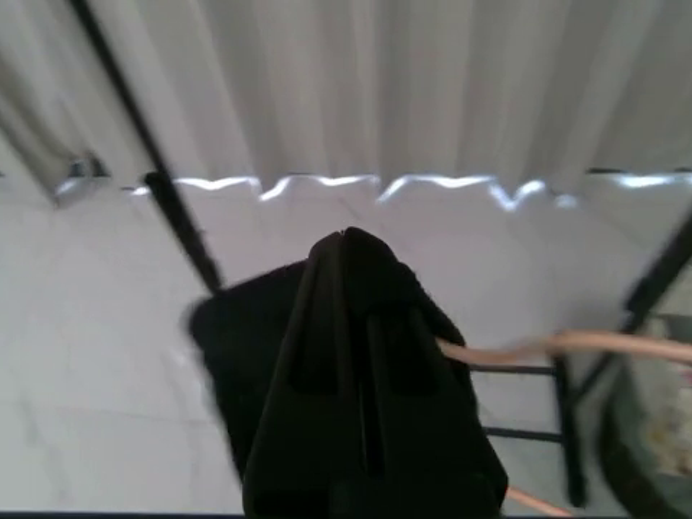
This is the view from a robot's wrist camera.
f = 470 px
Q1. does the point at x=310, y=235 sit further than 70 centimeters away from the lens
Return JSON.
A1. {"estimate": true}

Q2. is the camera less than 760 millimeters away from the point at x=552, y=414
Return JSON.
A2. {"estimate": false}

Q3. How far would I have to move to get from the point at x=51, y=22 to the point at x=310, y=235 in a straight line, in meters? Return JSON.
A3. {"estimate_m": 0.944}

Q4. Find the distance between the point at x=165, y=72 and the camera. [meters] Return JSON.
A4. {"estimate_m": 1.338}

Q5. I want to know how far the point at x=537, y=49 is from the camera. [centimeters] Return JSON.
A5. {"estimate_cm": 119.1}

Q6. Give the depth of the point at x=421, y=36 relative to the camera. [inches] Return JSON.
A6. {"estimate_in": 47.5}

